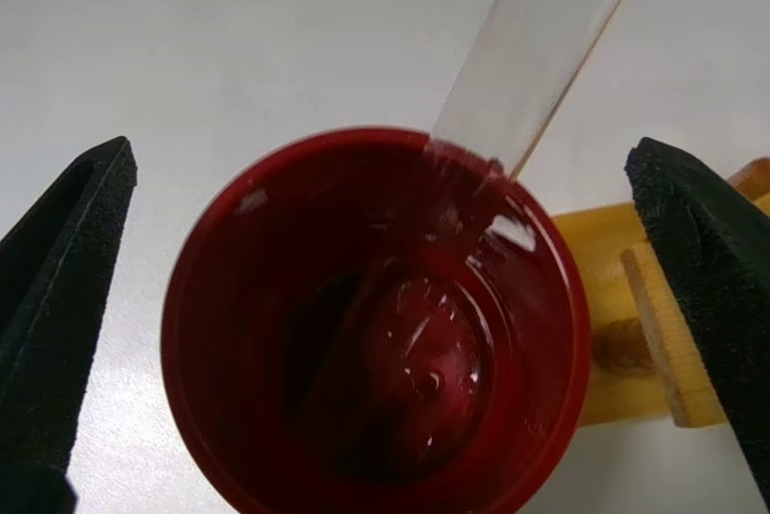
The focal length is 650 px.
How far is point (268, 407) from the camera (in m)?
0.162
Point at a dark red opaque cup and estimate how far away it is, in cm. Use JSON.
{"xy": [226, 349], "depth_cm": 14.8}
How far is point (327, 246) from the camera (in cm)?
16.9
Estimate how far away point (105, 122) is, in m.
0.249
